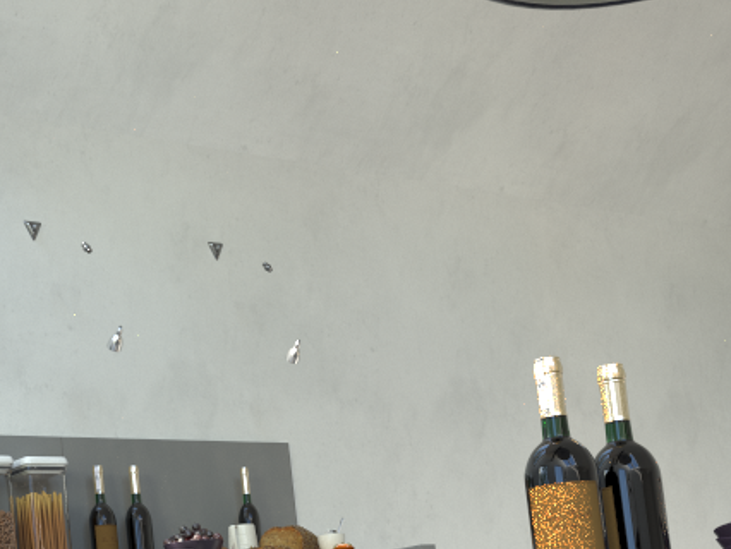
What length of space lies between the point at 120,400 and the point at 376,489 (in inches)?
36.5

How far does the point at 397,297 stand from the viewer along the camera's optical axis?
4.88 metres

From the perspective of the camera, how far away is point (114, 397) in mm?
4071

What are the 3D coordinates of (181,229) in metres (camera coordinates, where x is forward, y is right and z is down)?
(4.39, -0.53, -0.13)

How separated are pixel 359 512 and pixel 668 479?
1466 mm

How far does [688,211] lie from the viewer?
5936 millimetres

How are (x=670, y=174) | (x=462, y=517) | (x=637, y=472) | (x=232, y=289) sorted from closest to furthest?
(x=637, y=472)
(x=232, y=289)
(x=462, y=517)
(x=670, y=174)

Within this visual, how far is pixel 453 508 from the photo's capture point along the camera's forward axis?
15.7ft

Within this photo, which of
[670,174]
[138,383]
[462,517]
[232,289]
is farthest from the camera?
[670,174]

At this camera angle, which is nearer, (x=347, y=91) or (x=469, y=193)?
(x=347, y=91)

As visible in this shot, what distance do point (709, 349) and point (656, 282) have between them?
0.35m

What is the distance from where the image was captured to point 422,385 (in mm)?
4847

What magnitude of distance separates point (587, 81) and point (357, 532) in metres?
1.75

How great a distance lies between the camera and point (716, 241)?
6.06m

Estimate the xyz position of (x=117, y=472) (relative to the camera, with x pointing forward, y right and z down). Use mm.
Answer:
(3993, -665, 525)

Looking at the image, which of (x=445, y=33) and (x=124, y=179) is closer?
(x=124, y=179)

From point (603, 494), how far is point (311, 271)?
9.08 ft

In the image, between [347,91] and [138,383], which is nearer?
[138,383]

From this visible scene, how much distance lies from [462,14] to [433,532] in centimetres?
157

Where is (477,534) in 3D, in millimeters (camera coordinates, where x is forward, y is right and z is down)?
(4823, 359, 827)

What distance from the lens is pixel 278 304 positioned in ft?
14.9

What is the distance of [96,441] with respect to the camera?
3.98 metres

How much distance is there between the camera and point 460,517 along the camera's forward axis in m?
4.80
